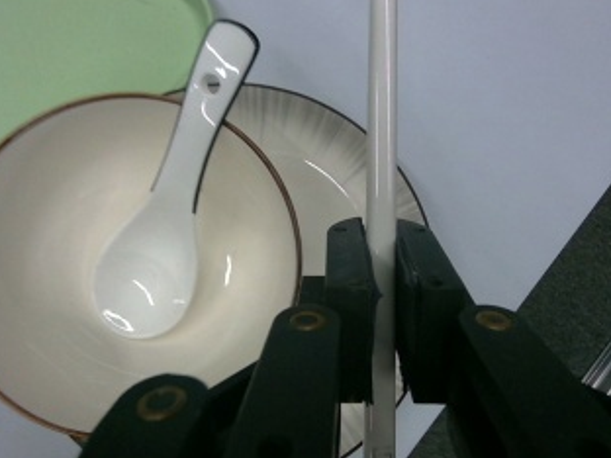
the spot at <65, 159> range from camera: 0.161 m
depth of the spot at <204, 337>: 0.192 m
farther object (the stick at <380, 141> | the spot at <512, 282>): the spot at <512, 282>
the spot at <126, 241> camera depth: 0.181 m
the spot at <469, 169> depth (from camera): 0.225 m
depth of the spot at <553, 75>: 0.232 m
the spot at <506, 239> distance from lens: 0.225 m
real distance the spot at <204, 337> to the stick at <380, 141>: 0.135 m
